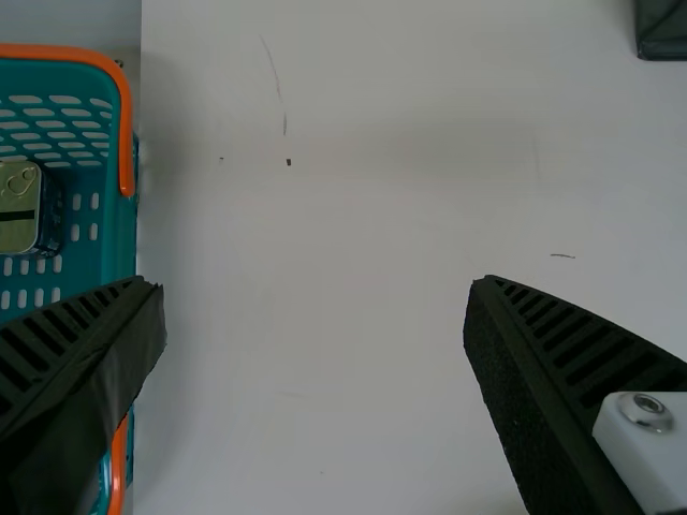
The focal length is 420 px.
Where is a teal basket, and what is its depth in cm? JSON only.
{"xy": [60, 106], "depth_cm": 37.3}
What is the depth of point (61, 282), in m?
0.466
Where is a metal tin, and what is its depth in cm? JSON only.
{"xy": [29, 193], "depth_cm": 43.4}
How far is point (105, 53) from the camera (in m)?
0.487
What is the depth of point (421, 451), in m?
0.333
